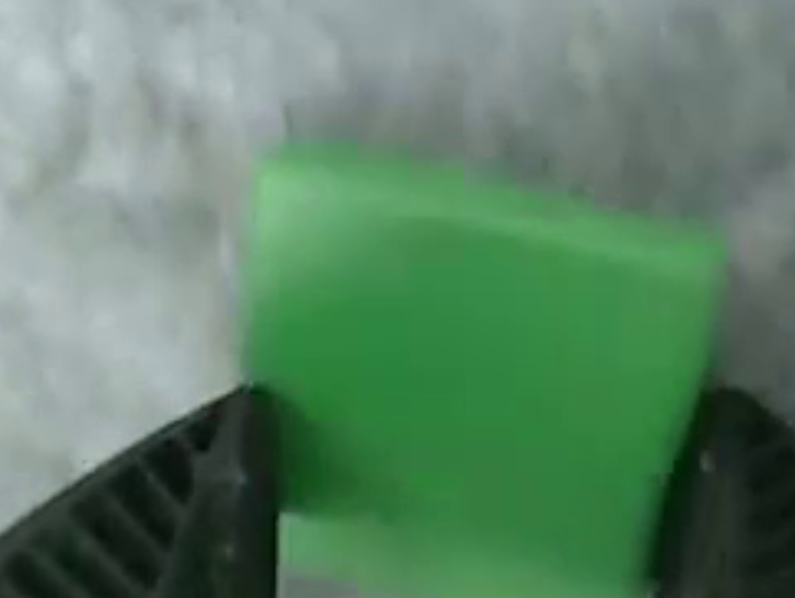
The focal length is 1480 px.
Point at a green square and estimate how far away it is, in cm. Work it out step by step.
Position in the image: (474, 340)
Edges: (241, 360), (687, 443)
Span in the image = √((687 - 241)² + (443 - 360)²) = 454 px
Actual span ≈ 3.5 cm
Distance from the camera = focal length × actual span / span in the image = 1480 × 3.5 / 454 = 11.4 cm
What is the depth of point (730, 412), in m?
0.114
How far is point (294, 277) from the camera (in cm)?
11.4
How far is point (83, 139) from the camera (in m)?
0.120
